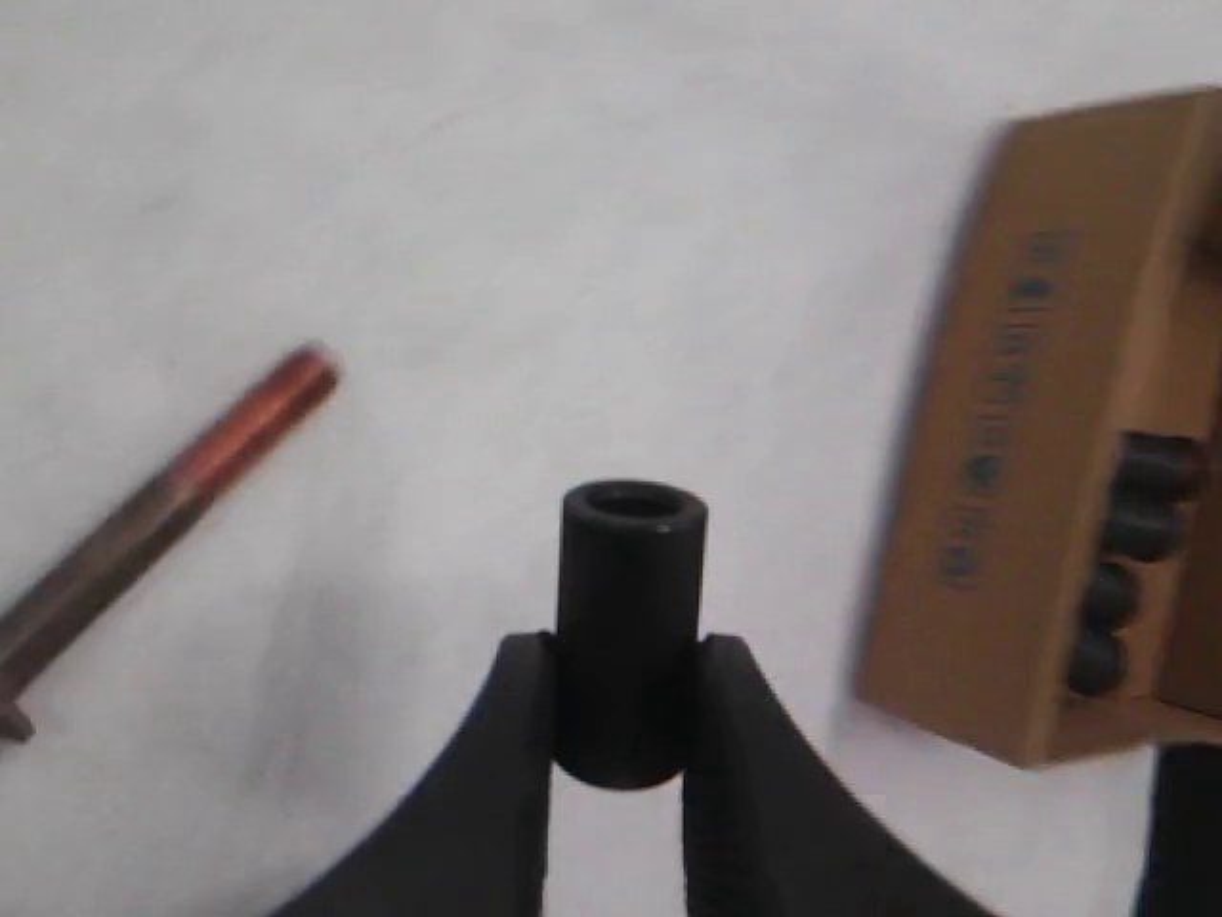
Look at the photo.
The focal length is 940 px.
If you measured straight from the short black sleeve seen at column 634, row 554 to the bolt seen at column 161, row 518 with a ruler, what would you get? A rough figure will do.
7 cm.

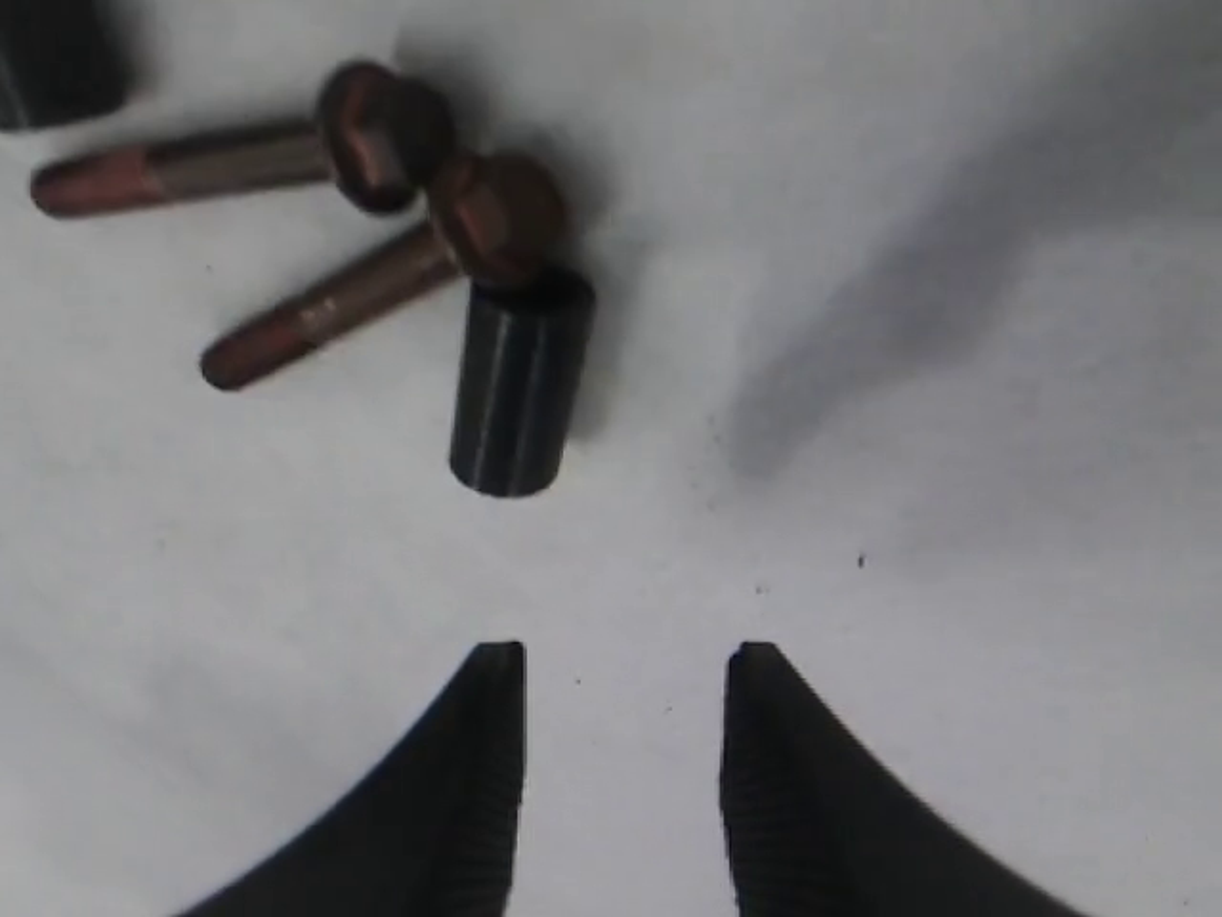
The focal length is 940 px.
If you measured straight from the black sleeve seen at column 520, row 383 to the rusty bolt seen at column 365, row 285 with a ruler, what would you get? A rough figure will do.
3 cm.

